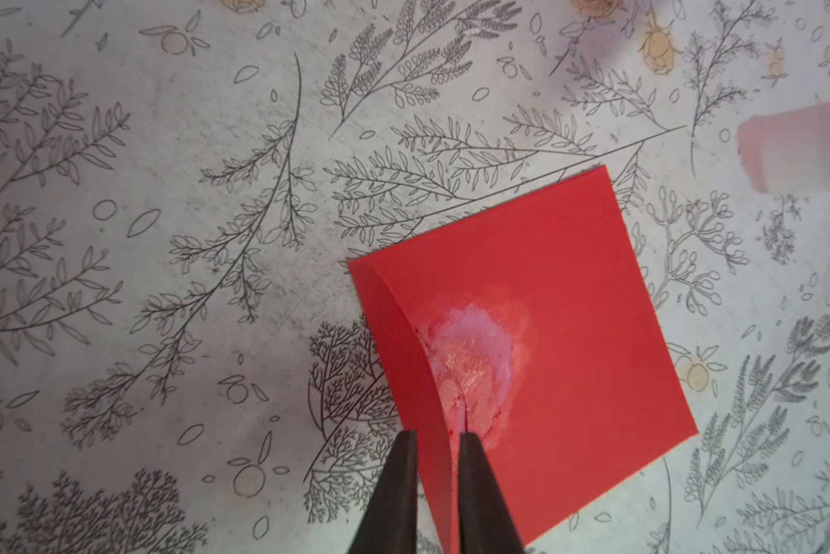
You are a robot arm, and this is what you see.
Prompt: Along the line the hand is pointing, how far ahead of the fingertips does the red envelope at pixel <510, 314> lie?
Response: 4.9 cm

Prompt: For the red envelope at pixel <510, 314>, what's the left/right correction for the gripper?
Response: 2.2 cm to the right

